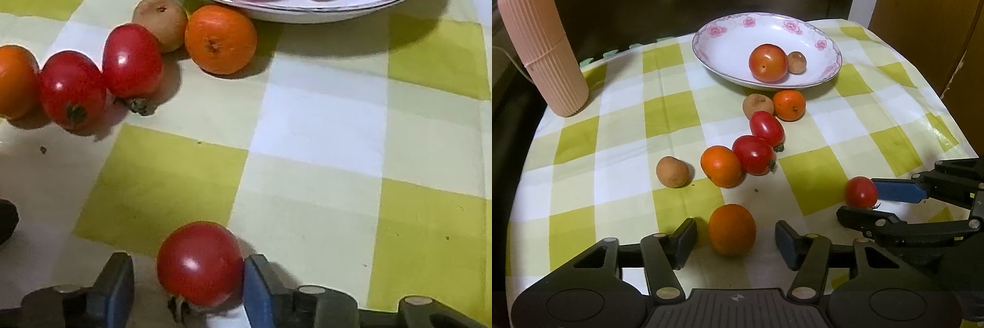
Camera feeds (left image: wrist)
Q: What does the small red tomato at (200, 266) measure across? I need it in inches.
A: 1.1
